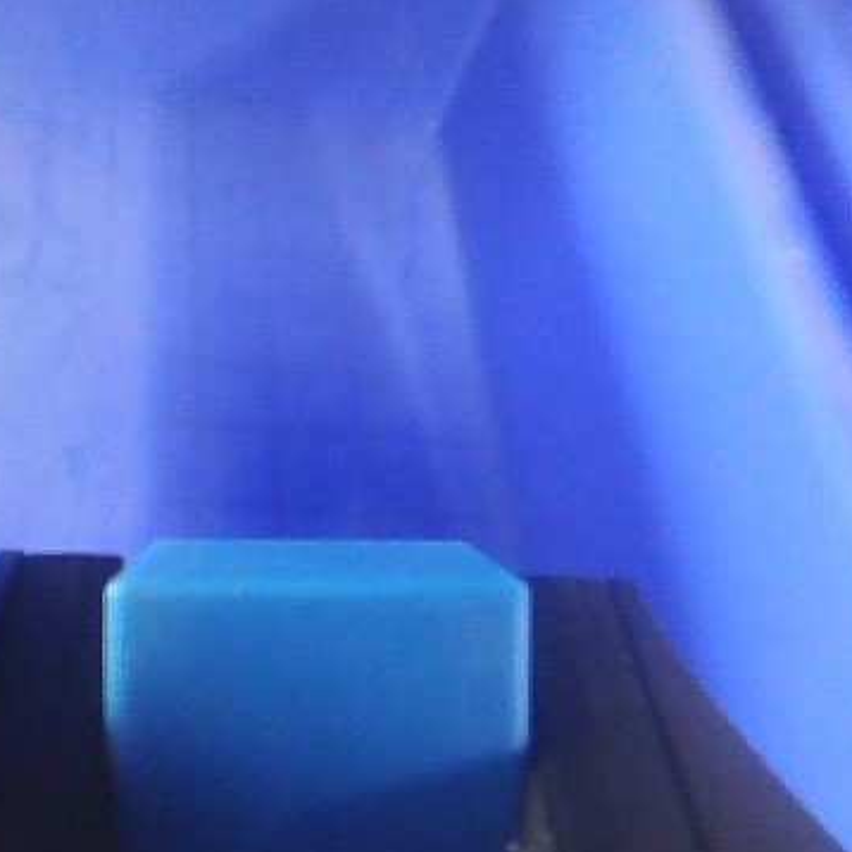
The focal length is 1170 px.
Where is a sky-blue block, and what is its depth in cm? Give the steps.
Position in the image: (317, 698)
Endpoints: (117, 774), (520, 774)
Apparent size = 520 - 117 = 403 px
Real size ≈ 3.2 cm
Depth = focal length × real size / apparent size = 1170 × 3.2 / 403 = 9.3 cm
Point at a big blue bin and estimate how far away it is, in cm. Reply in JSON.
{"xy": [586, 224], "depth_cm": 41.3}
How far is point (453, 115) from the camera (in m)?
0.557
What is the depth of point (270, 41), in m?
0.530
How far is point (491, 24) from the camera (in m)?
0.517
